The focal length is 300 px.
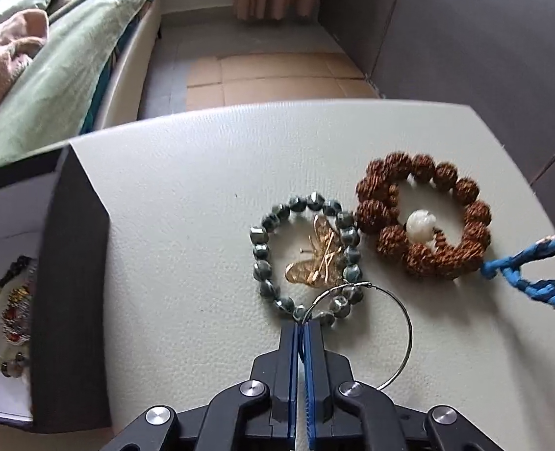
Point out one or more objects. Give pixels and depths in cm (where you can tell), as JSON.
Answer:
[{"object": "open black box", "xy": [71, 283], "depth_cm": 10.1}, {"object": "bed", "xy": [51, 72]}, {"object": "brown knobbly bead bracelet", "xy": [468, 192]}, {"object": "thin silver hoop", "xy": [410, 336]}, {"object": "pale table", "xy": [198, 185], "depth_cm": 17.4}, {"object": "dark green bead bracelet", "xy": [264, 273]}]

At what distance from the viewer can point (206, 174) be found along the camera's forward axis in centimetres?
17.9

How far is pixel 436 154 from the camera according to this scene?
0.204 meters

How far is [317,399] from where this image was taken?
0.228 feet

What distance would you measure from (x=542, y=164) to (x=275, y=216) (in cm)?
61.2

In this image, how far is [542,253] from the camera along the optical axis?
0.112 meters

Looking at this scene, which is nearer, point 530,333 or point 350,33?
point 530,333

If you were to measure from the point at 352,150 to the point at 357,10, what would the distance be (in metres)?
1.209

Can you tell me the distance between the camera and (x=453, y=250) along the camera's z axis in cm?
14.2

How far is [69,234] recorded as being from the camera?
10.3cm

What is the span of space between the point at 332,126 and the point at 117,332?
0.189 m

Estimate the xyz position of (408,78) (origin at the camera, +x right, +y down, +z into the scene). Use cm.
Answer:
(40.8, -48.3, 82.7)

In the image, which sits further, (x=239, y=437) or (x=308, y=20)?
(x=308, y=20)

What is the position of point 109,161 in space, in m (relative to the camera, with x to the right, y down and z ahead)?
(-0.116, -0.046, 0.182)

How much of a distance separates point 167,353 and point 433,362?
5.11 inches

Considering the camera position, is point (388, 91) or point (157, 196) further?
point (388, 91)

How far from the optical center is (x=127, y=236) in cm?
15.3

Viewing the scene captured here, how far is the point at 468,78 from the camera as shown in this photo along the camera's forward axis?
0.582m
